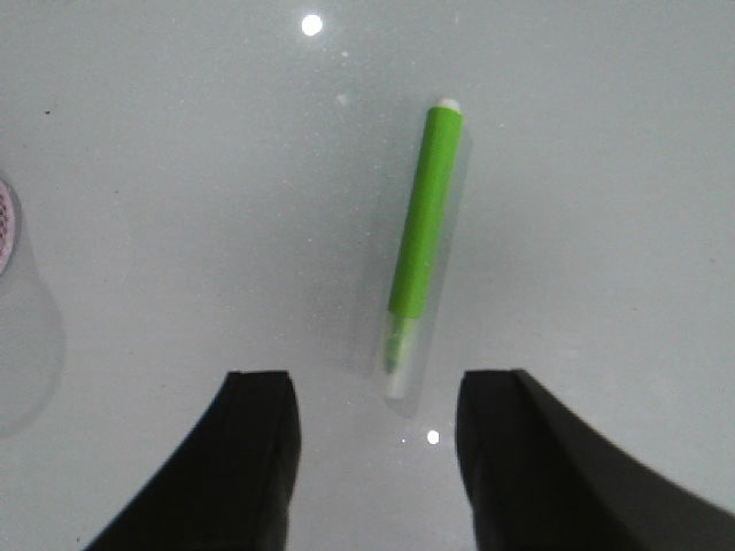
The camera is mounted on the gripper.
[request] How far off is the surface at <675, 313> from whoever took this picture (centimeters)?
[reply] 23.8 centimeters
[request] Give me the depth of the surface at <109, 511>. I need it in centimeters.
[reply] 27.3 centimeters
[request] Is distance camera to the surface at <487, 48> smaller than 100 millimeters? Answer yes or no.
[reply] no
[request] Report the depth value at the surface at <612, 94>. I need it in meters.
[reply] 0.250 meters
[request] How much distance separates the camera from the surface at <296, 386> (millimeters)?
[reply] 263 millimeters
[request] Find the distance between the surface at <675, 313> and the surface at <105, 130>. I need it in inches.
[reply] 11.1 inches
